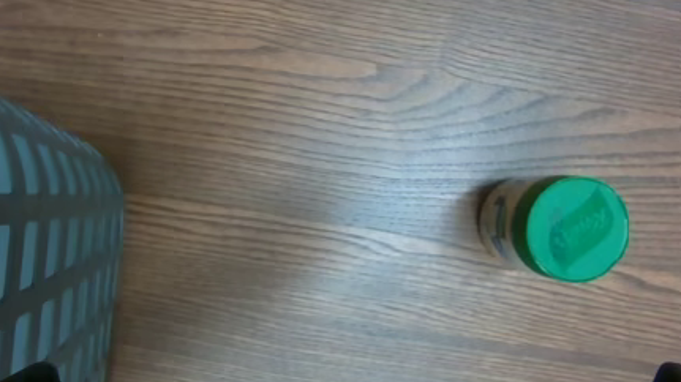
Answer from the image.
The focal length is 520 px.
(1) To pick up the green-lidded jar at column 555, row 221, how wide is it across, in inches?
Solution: 2.4
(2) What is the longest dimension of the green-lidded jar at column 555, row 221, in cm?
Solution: 9.3
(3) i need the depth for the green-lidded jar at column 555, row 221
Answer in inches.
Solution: 12.1
